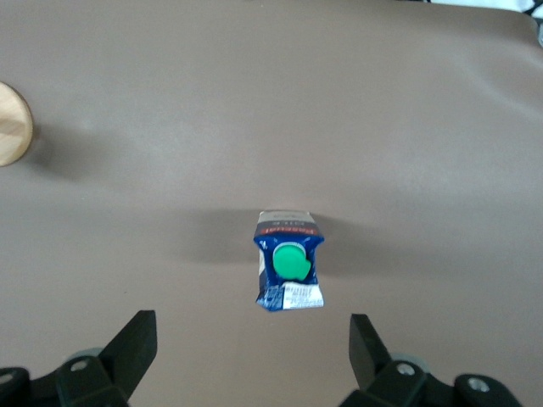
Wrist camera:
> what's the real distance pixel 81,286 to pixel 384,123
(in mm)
537 mm
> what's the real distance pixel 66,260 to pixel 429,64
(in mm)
632 mm
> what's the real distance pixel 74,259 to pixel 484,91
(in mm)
677 mm
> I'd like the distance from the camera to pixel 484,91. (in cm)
48.2 cm
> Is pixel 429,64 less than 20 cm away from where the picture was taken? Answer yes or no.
no
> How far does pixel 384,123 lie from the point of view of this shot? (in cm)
48.8 cm
